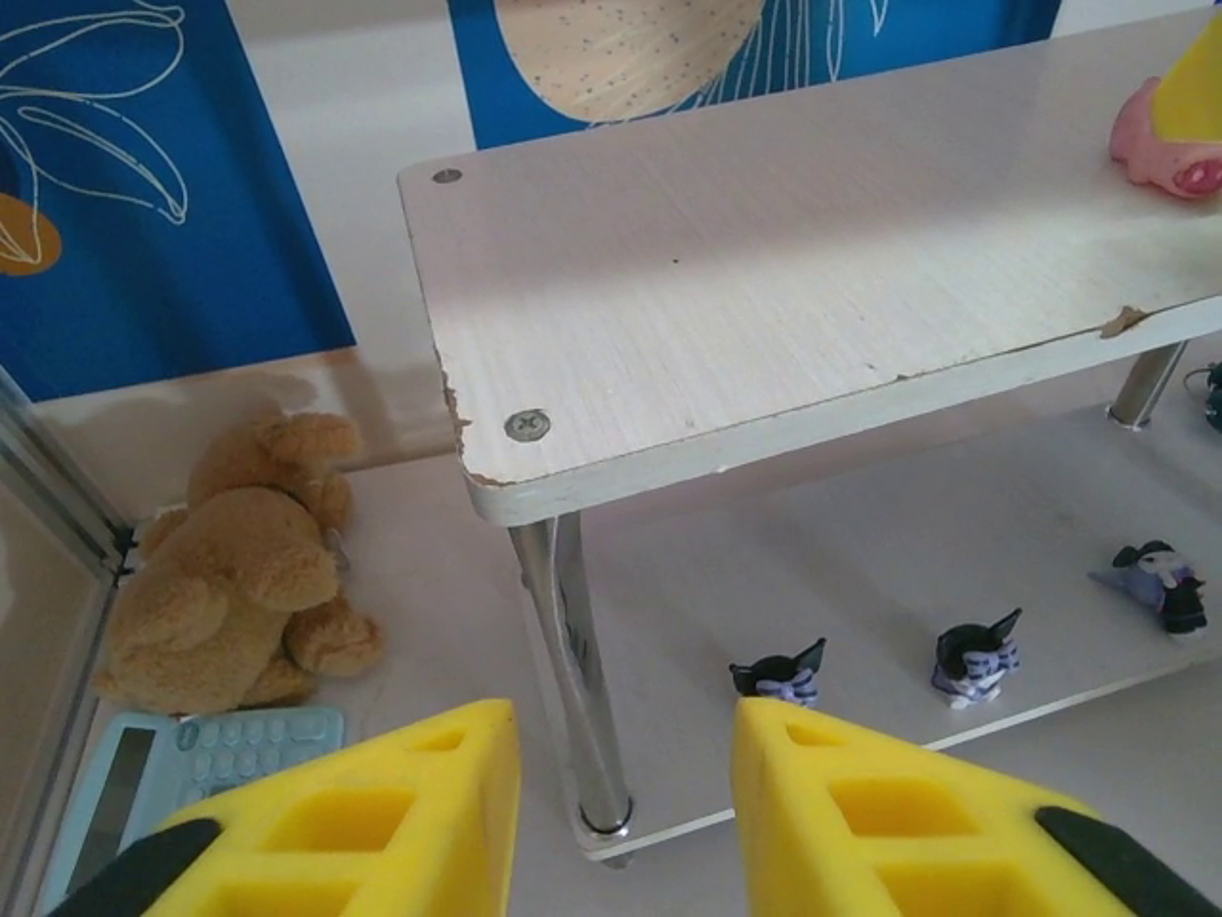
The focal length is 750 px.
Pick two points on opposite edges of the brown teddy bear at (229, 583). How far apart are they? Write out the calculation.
True size ≈ 19.8 cm
Endpoints: (212, 444), (244, 706)
Size in pixels = √((244 − 212)² + (706 − 444)²) = 264 px
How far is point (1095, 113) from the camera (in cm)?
30.3
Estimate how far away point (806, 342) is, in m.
0.21
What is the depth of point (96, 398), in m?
0.58
